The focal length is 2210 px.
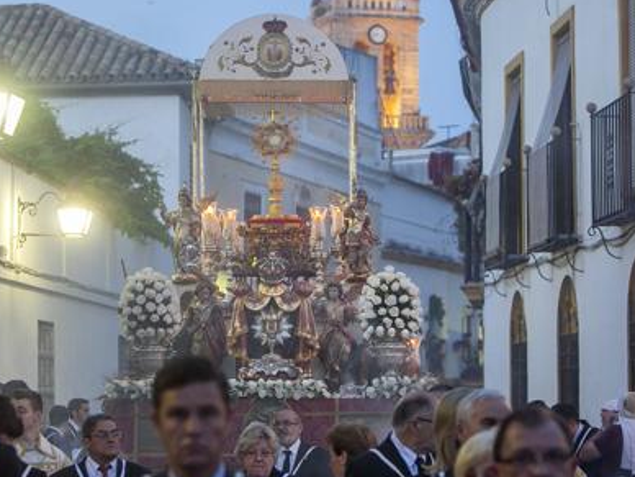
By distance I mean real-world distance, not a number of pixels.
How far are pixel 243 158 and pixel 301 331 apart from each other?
21.1 m

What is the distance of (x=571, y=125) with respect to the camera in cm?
2331

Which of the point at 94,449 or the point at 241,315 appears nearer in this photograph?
the point at 94,449

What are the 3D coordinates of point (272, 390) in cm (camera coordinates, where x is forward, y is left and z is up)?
(2342, 48, -161)

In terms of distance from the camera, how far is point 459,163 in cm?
6735

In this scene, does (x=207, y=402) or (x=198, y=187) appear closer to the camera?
(x=207, y=402)

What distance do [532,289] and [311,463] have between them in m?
12.6

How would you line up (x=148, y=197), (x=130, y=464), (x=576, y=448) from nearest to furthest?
(x=130, y=464)
(x=576, y=448)
(x=148, y=197)

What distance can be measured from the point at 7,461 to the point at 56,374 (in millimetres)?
19223

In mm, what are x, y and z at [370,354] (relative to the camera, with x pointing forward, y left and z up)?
(24194, -583, -1273)

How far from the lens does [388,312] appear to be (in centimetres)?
2397

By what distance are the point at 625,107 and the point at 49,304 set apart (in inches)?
393

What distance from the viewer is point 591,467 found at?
1462 centimetres

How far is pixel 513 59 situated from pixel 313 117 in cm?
1913

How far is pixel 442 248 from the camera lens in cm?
6631

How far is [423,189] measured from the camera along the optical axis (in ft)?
210

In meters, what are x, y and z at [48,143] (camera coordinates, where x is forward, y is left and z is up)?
(34.44, 4.20, 1.48)

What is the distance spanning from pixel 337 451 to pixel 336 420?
10.8m

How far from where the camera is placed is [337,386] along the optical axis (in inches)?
955

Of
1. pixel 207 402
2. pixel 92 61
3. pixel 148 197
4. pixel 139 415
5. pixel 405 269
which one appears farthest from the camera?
pixel 405 269

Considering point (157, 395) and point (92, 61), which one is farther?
point (92, 61)

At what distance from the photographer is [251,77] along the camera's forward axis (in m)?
26.6

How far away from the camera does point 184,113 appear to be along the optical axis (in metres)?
40.8
